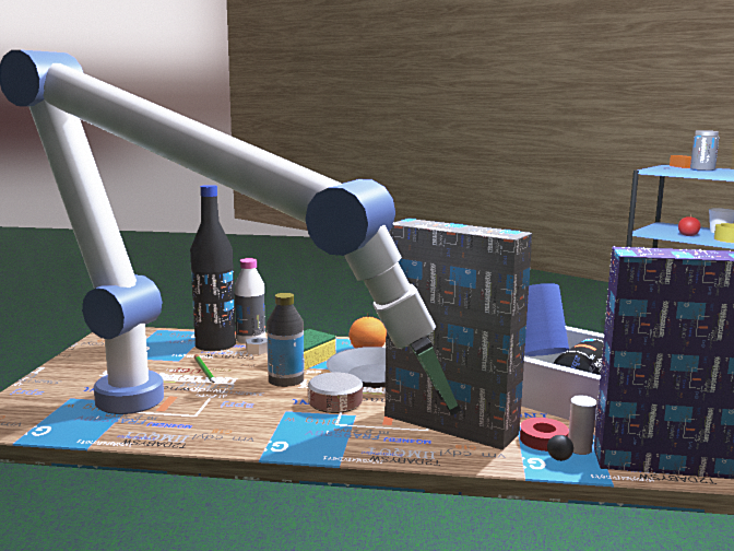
Less than 0.63 m between the lens and the ball located at 560,447? (yes/no) no
Which is further off, the mug located at 545,321 or the nut located at 256,346? Answer in a sentence. Between the mug located at 545,321 and the nut located at 256,346, the greater distance from the camera belongs to the nut.
Does pixel 463,508 sit beyond the 5 m mark from the camera? (yes/no) no
How much is the distance from the nut located at 256,346 to the bottle located at 212,279? Answer in a sentence. As the crow flies, the nut located at 256,346 to the bottle located at 212,279 is 0.145 m.
distance camera the bottle located at 212,279
Answer in a sentence. Along the camera's viewing axis, the bottle located at 212,279 is 1.328 m out.
Give an estimate of the distance between pixel 210,517 and the ball located at 560,447. Answer in a sentence. Pixel 210,517 and the ball located at 560,447 sit about 1.337 m from each other.
What is the depth value of pixel 204,151? Answer in a sentence. From the lens, pixel 204,151 is about 0.910 m away.
How far is pixel 359,320 from me, looking through this camera? Answer in a sentence. From the lens, pixel 359,320 is about 1.346 m away.
